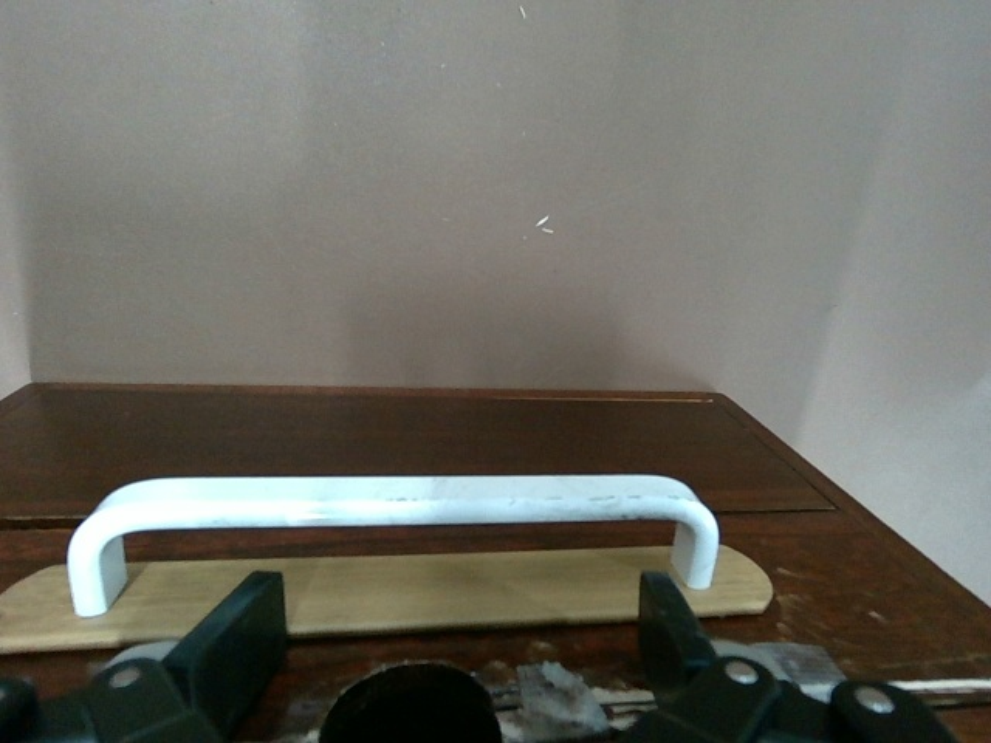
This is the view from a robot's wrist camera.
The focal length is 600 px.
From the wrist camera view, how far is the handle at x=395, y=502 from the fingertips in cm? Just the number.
4

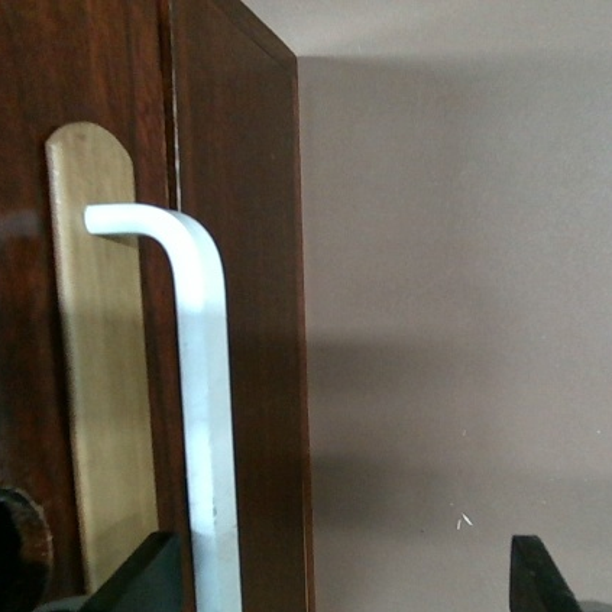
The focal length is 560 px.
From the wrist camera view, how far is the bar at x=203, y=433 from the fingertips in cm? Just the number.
6

